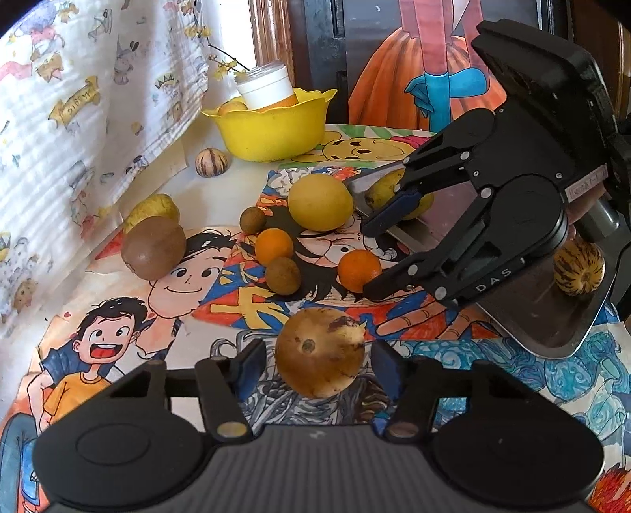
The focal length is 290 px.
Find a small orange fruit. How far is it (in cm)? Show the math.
Location: (358, 266)
Endpoints: (342, 284), (372, 253)
Span in pixels = √((372 - 342)² + (284 - 253)²) = 43 px
True span ≈ 3.3 cm
Depth = focal length · true span / span in pixels = 290 · 3.3 / 43 = 22.3 cm
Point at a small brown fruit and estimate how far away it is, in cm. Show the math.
Location: (281, 273)
Endpoints: (278, 257), (287, 295)
Span in pixels = √((287 - 278)² + (295 - 257)²) = 39 px
True span ≈ 3.0 cm
Depth = focal length · true span / span in pixels = 290 · 3.0 / 39 = 22.3 cm
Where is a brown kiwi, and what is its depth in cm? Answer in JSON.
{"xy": [154, 246], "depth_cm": 23.1}
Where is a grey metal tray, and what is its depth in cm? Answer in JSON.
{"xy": [551, 323], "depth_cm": 17.6}
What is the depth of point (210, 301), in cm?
21.8
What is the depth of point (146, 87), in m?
0.26
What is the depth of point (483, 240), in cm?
13.0
